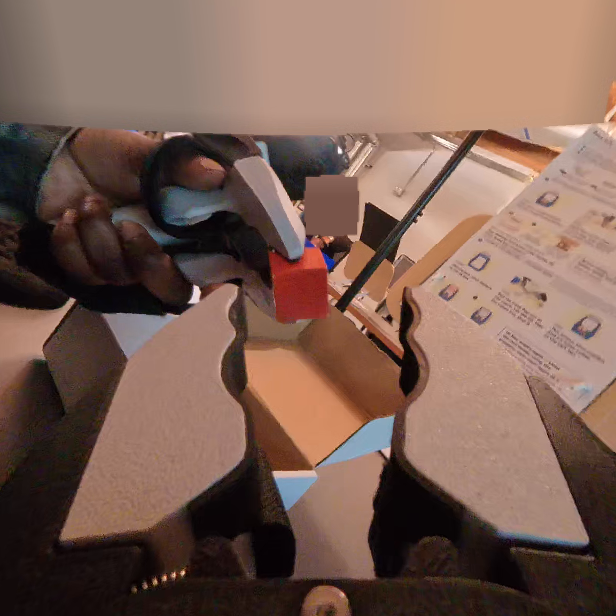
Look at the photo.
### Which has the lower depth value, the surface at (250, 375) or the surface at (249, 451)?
the surface at (249, 451)

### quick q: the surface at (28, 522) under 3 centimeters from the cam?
no

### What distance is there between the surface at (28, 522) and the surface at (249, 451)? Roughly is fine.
about 3 centimeters

